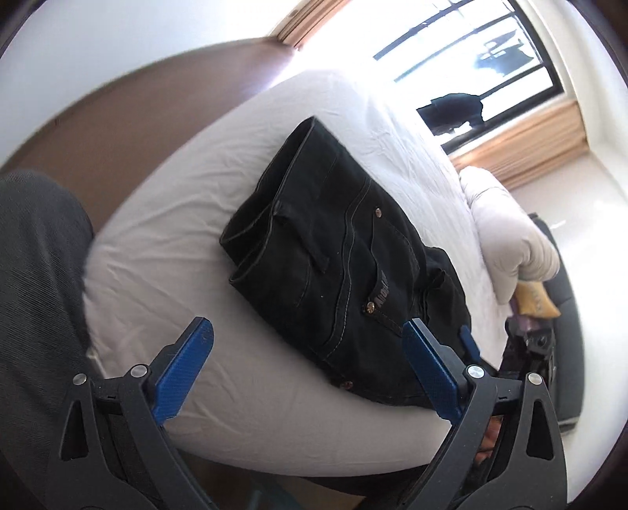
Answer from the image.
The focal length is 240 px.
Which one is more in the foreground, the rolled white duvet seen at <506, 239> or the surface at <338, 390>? the surface at <338, 390>
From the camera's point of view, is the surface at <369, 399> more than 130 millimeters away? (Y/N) Y
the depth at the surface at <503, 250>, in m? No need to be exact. 0.99 meters
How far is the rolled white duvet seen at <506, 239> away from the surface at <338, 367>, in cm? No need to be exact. 135 centimeters
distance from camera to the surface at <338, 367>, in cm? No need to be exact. 20 centimeters
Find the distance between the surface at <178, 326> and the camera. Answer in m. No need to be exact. 0.14 meters
